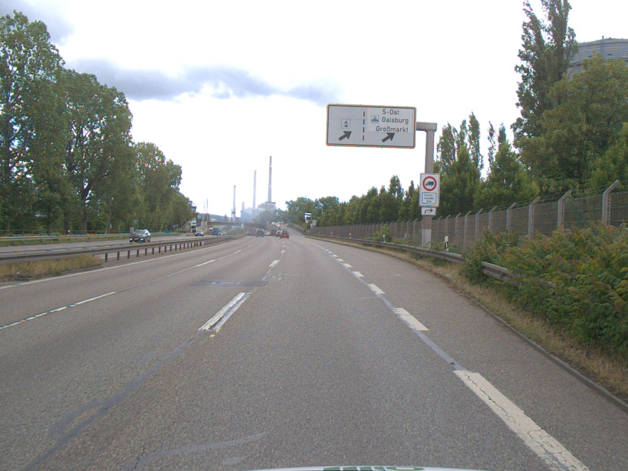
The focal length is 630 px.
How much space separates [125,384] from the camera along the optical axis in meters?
6.54

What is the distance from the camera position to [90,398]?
592cm

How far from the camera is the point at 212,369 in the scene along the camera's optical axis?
719cm

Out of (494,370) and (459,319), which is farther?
(459,319)

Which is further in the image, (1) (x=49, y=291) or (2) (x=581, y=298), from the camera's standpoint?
(1) (x=49, y=291)

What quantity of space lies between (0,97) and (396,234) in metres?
46.0

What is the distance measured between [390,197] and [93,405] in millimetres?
60320

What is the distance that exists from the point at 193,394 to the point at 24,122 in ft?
232

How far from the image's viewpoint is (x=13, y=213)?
71.0m

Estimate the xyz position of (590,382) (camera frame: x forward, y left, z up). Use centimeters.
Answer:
(636, -282, -143)

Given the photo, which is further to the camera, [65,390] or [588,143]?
[588,143]

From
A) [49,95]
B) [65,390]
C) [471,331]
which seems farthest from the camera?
[49,95]

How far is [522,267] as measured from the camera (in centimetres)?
1173

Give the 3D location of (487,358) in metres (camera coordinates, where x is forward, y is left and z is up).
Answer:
(7.58, -2.10, -1.42)

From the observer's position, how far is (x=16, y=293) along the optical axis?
1602 centimetres

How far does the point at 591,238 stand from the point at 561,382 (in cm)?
340

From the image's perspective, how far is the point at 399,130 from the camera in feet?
104

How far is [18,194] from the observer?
71028 millimetres

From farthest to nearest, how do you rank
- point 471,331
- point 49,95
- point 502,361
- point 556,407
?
point 49,95 → point 471,331 → point 502,361 → point 556,407

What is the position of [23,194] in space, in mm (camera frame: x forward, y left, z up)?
(71682, 32164, 4297)

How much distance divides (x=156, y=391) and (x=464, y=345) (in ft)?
14.1

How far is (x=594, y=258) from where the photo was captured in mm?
7515

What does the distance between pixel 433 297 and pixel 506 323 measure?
4295 mm
